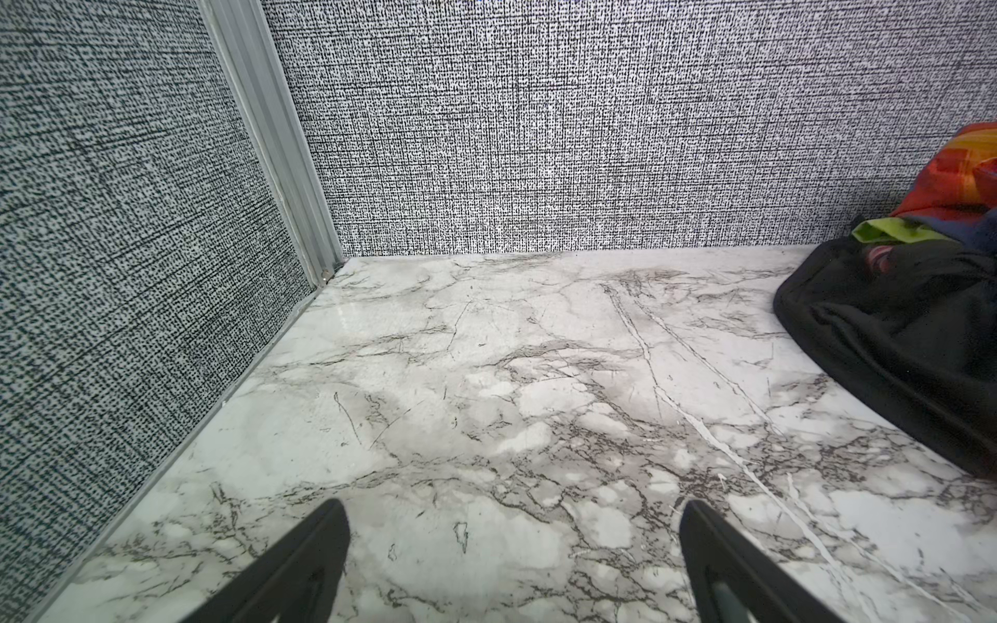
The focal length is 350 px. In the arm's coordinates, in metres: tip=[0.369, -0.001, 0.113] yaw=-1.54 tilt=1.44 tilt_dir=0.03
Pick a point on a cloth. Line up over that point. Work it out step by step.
Cloth: at (888, 314)
Spot straight below the gripper: below the image
Error right in the image ≈ 0.296 m
Error up in the image ≈ 0.173 m
Image right, in the arm's axes = (cos(yaw), sin(yaw)) = (cos(-1.54), sin(-1.54)) = (0.031, -1.000)
Image up, in the arm's axes = (-sin(yaw), cos(yaw)) = (1.000, 0.031)
Move = error right · image right + error up · image up = 0.296 · (0.031, -1.000) + 0.173 · (1.000, 0.031) = (0.182, -0.291) m
New position = tip + move = (0.369, -0.001) + (0.182, -0.291) = (0.551, -0.292) m
Length of the move = √(0.182² + (-0.291)²) = 0.343 m
Lined up before the move (within 0.02 m)? 0.343 ≥ 0.02, so no
